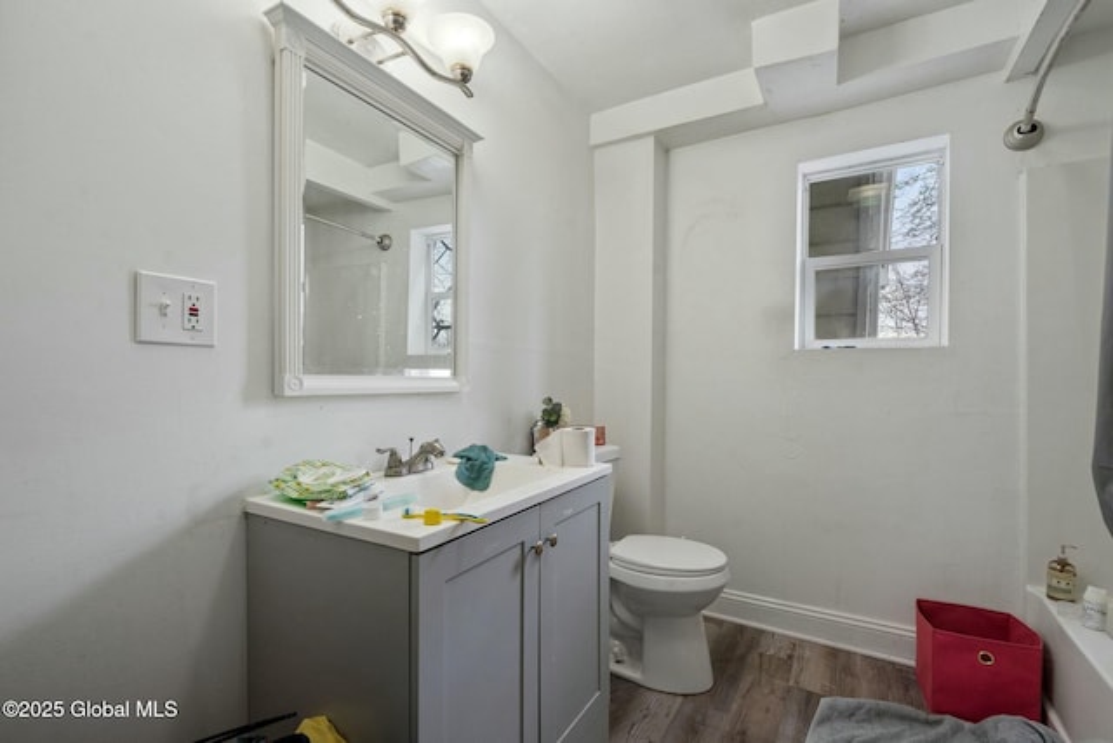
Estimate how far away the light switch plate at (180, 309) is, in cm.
94.7
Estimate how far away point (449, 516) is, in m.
0.927
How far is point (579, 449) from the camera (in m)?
1.461
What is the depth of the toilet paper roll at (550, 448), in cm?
149.2
